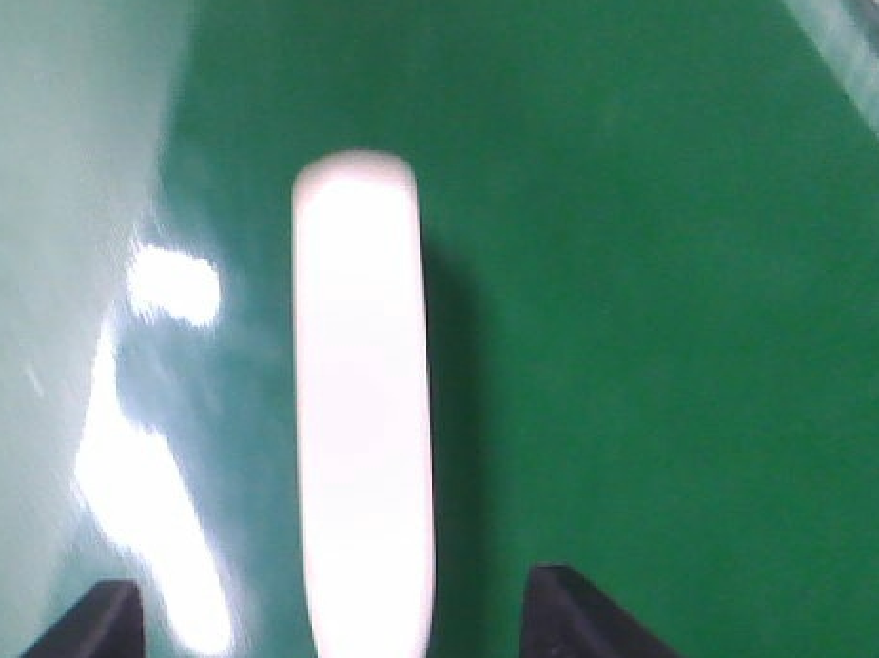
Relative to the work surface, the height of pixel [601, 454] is 0 cm.
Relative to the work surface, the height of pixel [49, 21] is 0 cm.
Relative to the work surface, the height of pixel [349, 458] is 6 cm.
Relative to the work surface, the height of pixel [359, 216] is 6 cm.
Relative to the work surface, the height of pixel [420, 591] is 6 cm.
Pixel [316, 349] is 6 cm above the work surface.
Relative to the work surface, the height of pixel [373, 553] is 6 cm.
